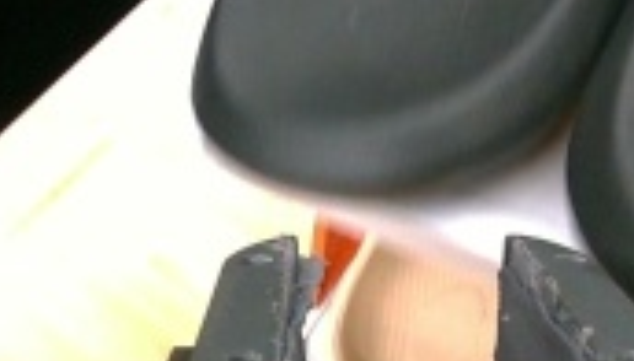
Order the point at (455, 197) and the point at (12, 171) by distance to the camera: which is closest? The point at (455, 197).
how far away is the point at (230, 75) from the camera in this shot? 8.3 inches.
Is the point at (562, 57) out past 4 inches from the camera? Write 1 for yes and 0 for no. 1
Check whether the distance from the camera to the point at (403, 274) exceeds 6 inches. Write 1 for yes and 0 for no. 1
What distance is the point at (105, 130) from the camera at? 18.9 inches.
